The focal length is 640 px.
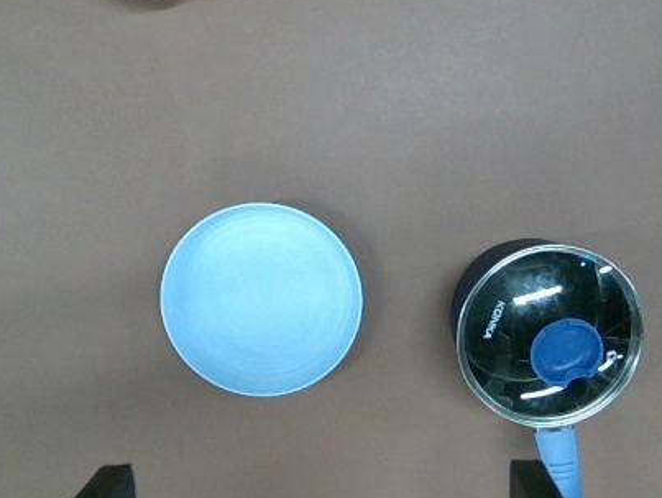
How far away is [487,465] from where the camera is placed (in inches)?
26.76

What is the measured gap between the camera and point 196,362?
0.649 metres

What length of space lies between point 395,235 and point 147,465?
0.365 m

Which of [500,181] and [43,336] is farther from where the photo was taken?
[43,336]

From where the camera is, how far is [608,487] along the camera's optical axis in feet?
2.223

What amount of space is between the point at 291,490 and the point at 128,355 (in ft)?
0.744

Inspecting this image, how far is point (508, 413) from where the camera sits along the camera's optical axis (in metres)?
0.583

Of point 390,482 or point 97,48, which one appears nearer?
point 97,48

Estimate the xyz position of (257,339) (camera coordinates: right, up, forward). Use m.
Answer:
(-0.076, -0.093, 0.664)

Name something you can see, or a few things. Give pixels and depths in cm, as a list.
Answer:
- blue plate (263, 299): 65.9 cm

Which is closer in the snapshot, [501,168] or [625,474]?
[501,168]

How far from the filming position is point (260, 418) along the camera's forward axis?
0.685 m

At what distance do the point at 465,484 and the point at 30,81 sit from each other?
2.011 feet

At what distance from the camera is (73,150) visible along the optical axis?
2.130 feet

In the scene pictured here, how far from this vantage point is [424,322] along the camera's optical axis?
2.167ft

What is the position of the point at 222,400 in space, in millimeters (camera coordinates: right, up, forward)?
(-114, -160, 683)

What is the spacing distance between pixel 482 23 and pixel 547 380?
34.6 cm

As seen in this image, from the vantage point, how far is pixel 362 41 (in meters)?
0.620
